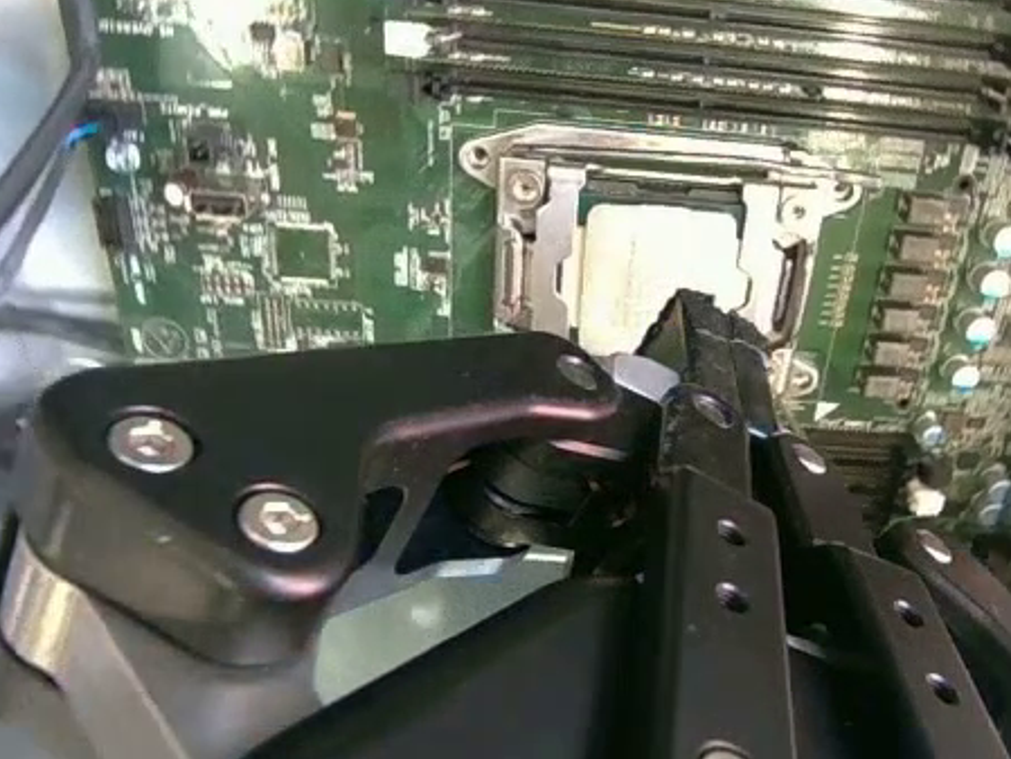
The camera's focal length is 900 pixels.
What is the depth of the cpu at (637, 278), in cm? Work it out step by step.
Actual span ≈ 4.7 cm
Edges: (564, 278), (744, 278)
Span in the image = 744 − 564 = 180 px
Depth = focal length × actual span / span in the image = 900 × 4.7 / 180 = 23.5 cm
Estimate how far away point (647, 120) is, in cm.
22.0
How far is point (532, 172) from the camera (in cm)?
22.1
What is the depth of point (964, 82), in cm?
21.7
